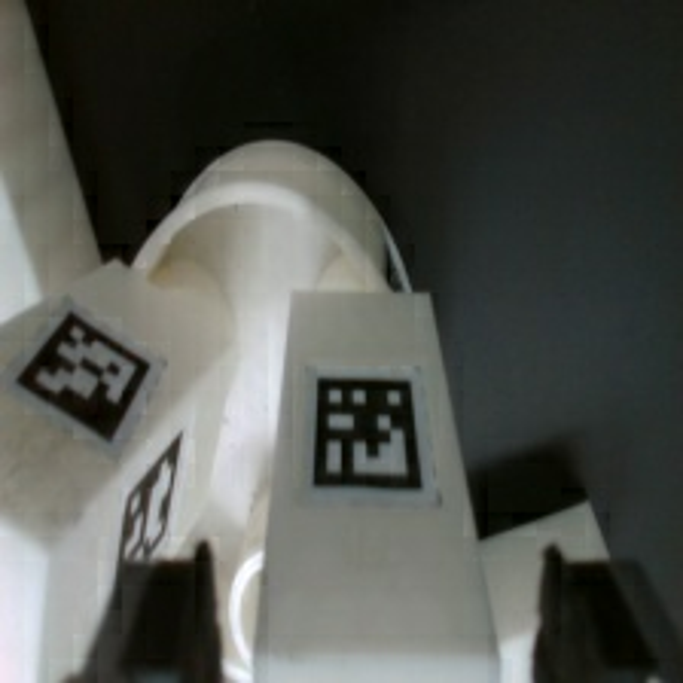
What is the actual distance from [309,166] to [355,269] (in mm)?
22

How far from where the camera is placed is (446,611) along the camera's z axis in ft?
0.234

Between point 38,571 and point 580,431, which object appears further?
point 580,431

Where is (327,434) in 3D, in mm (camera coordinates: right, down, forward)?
(-4, 11, 92)

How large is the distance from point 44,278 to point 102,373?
0.048m

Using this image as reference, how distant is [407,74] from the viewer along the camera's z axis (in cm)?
14.7

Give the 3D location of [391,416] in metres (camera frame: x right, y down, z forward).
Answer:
(0.009, 0.009, 0.096)

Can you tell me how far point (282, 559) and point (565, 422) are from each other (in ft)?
0.427

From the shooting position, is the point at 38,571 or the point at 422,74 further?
the point at 422,74

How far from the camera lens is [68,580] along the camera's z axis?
88 mm

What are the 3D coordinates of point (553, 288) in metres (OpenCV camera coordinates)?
(0.069, -0.009, 0.160)

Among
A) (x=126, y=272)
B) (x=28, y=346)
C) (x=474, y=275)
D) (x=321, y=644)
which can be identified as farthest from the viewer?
(x=474, y=275)

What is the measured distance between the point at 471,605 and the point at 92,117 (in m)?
0.143

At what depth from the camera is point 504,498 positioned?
0.591ft

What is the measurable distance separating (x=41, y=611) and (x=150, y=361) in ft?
0.138

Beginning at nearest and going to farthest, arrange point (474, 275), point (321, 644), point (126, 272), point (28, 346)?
point (321, 644) < point (28, 346) < point (126, 272) < point (474, 275)

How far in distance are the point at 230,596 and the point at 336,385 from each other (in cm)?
9.4

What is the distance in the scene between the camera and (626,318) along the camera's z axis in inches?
6.36

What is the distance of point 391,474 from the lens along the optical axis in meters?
0.087

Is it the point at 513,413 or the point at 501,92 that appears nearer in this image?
the point at 501,92

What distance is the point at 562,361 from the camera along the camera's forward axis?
16.6 cm

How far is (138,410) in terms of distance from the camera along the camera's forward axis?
10.7cm

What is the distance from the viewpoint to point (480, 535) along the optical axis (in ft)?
0.604
